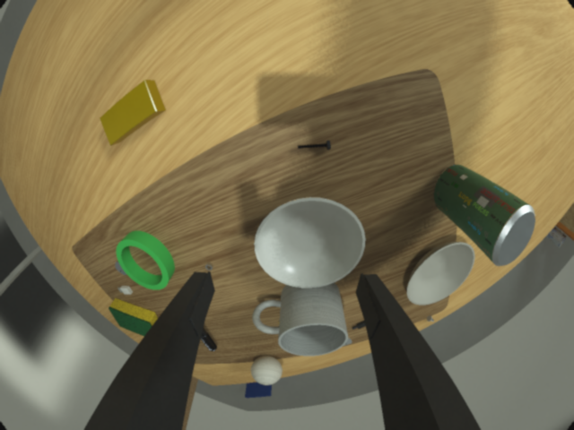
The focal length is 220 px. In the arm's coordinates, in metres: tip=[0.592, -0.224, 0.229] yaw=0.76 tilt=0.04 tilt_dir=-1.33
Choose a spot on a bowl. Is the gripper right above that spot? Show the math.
Bowl: at (309, 242)
Spot straight below the gripper: (289, 176)
Gap right in the picture ~ 0.026 m
Gap up in the picture ~ -0.080 m
Picture right, in the arm's axes = (cos(yaw), sin(yaw)) = (cos(0.76), sin(0.76)) = (0.725, 0.689)
Picture up, in the arm's axes = (-sin(yaw), cos(yaw)) = (-0.689, 0.725)
Move = gap right * picture right + gap up * picture up = 0.026 * (0.725, 0.689) + (-0.080) * (-0.689, 0.725) = (0.074, -0.040) m
Goal = tip + move = (0.592, -0.224) + (0.074, -0.040) = (0.666, -0.264) m
Length of the move = sqrt(0.074**2 + (-0.040)**2) = 0.084 m
Lined up (within 0.02 m)? 0.084 >= 0.02, so no
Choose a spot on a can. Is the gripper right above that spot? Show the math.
Can: at (485, 213)
Spot straight below the gripper: (289, 176)
Gap right in the picture ~ 0.177 m
Gap up in the picture ~ 0.009 m, ignoring height (the point only appears below the landing spot because of the viewpoint)
Picture right, in the arm's axes = (cos(yaw), sin(yaw)) = (cos(0.76), sin(0.76)) = (0.725, 0.689)
Picture up, in the arm's axes = (-sin(yaw), cos(yaw)) = (-0.689, 0.725)
Move = gap right * picture right + gap up * picture up = 0.177 * (0.725, 0.689) + 0.009 * (-0.689, 0.725) = (0.122, 0.128) m
Goal = tip + move = (0.592, -0.224) + (0.122, 0.128) = (0.714, -0.096) m
Length of the move = sqrt(0.122**2 + 0.128**2) = 0.177 m
Lined up (within 0.02 m)? 0.177 >= 0.02, so no
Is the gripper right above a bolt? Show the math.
Bolt: at (317, 145)
Spot straight below the gripper: (289, 176)
Gap right in the picture ~ 0.026 m
Gap up in the picture ~ 0.035 m
Picture right, in the arm's axes = (cos(yaw), sin(yaw)) = (cos(0.76), sin(0.76)) = (0.725, 0.689)
Picture up, in the arm's axes = (-sin(yaw), cos(yaw)) = (-0.689, 0.725)
Move = gap right * picture right + gap up * picture up = 0.026 * (0.725, 0.689) + 0.035 * (-0.689, 0.725) = (-0.005, 0.043) m
Goal = tip + move = (0.592, -0.224) + (-0.005, 0.043) = (0.587, -0.181) m
Length of the move = sqrt((-0.005)**2 + 0.043**2) = 0.043 m
Lined up (within 0.02 m)? 0.043 >= 0.02, so no
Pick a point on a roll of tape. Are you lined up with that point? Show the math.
Roll of tape: at (153, 250)
Spot straight below the gripper: (289, 176)
Gap right in the picture ~ -0.181 m
Gap up in the picture ~ -0.095 m
Picture right, in the arm's axes = (cos(yaw), sin(yaw)) = (cos(0.76), sin(0.76)) = (0.725, 0.689)
Picture up, in the arm's axes = (-sin(yaw), cos(yaw)) = (-0.689, 0.725)
Move = gap right * picture right + gap up * picture up = -0.181 * (0.725, 0.689) + (-0.095) * (-0.689, 0.725) = (-0.066, -0.194) m
Goal = tip + move = (0.592, -0.224) + (-0.066, -0.194) = (0.526, -0.418) m
Length of the move = sqrt((-0.066)**2 + (-0.194)**2) = 0.205 m
Lined up (within 0.02 m)? 0.205 >= 0.02, so no
